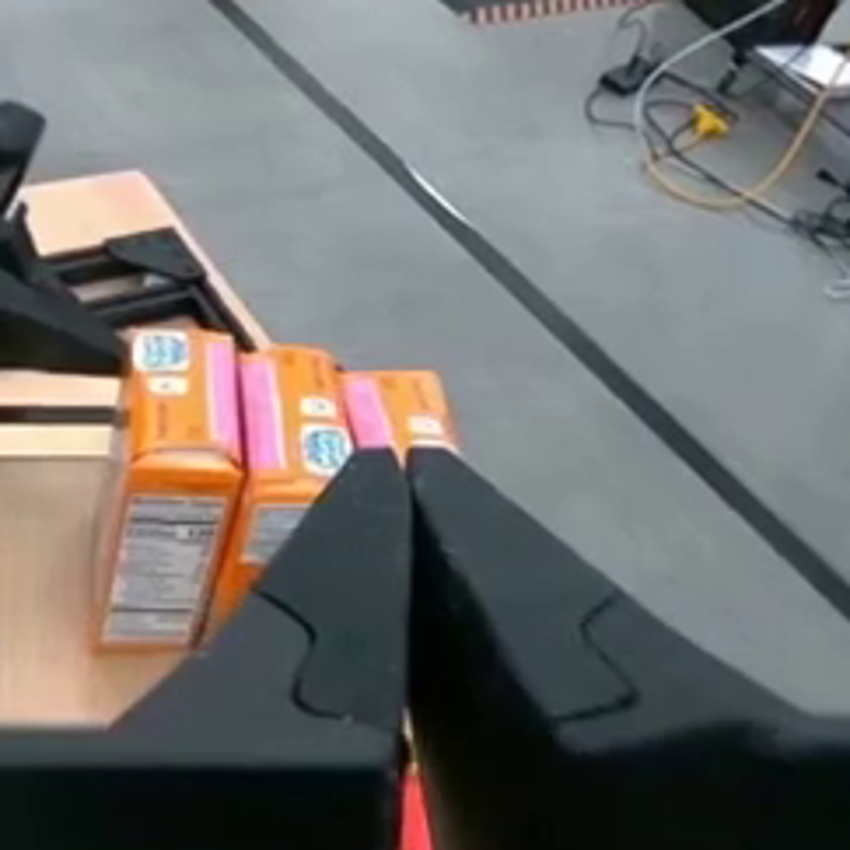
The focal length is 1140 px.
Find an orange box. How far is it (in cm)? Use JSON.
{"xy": [393, 400], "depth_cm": 43.7}
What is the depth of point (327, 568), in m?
0.08
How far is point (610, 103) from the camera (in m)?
3.24
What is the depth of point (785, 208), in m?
2.98
